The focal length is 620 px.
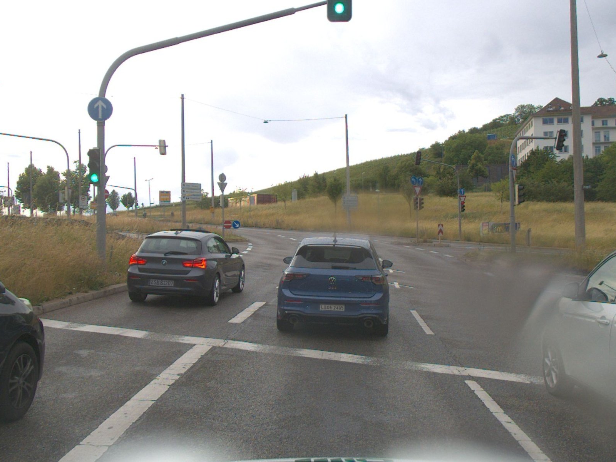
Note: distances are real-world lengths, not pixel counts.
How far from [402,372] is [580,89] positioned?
21.9 m

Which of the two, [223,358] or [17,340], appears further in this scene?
[223,358]

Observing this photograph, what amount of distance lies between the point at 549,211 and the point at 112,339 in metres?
67.4

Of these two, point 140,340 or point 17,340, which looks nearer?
point 17,340

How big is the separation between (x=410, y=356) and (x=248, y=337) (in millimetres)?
2427

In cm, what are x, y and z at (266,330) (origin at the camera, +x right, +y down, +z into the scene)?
(-64, 149, 978)

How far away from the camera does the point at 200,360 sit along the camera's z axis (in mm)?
7398

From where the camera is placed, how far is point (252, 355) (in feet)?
25.7

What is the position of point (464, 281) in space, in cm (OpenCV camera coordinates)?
(488, 150, 1931)

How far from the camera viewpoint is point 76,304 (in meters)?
11.8

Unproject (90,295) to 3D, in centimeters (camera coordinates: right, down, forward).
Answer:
(-436, 123, 1250)

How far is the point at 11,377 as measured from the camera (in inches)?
192

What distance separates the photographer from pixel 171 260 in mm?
11765

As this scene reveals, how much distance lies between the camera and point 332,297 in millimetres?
8910

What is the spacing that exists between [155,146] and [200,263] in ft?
109

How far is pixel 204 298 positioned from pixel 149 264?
1.23m

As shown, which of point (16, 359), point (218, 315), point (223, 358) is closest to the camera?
point (16, 359)

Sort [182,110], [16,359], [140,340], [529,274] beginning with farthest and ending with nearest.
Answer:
[182,110]
[529,274]
[140,340]
[16,359]

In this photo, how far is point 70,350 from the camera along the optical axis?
26.0 ft

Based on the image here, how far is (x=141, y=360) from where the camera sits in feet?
24.2

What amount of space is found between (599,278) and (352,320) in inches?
151

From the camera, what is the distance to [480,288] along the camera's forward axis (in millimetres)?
17550
